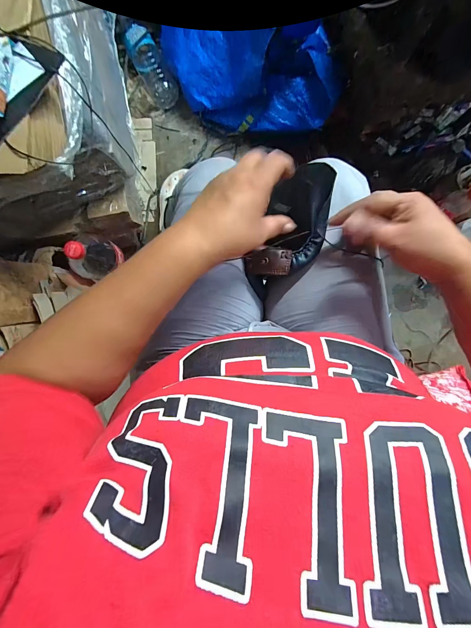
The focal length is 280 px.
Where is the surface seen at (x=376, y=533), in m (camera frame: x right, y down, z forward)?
(0.066, 0.103, 0.133)

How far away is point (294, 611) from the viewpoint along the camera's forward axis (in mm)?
117

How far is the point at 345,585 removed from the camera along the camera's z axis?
4.86 inches

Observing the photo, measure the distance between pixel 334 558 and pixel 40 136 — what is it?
0.490 meters

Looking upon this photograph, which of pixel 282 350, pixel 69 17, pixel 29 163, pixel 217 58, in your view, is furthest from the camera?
pixel 217 58

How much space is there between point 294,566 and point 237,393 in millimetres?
85

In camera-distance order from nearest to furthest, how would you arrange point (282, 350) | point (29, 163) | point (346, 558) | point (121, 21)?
point (346, 558)
point (282, 350)
point (29, 163)
point (121, 21)

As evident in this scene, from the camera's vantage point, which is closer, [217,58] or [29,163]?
[29,163]

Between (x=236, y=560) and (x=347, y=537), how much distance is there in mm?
53

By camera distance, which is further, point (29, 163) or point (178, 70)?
point (178, 70)

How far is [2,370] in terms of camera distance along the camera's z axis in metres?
0.220

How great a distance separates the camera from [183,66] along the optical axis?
69.2 cm

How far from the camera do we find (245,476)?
0.143m

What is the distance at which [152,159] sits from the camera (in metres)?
0.800

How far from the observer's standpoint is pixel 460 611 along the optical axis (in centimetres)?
11.6

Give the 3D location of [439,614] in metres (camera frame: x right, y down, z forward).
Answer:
(0.083, 0.123, 0.116)

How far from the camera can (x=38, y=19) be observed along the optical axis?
35.9 centimetres

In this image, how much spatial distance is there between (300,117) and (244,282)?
53.6 cm

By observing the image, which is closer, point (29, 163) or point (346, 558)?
point (346, 558)

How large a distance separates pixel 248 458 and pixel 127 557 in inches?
2.57

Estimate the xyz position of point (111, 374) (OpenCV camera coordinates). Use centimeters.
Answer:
(-11.2, 5.5, 25.7)

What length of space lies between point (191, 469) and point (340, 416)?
0.089 meters

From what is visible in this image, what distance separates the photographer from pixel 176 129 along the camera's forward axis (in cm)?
79.8
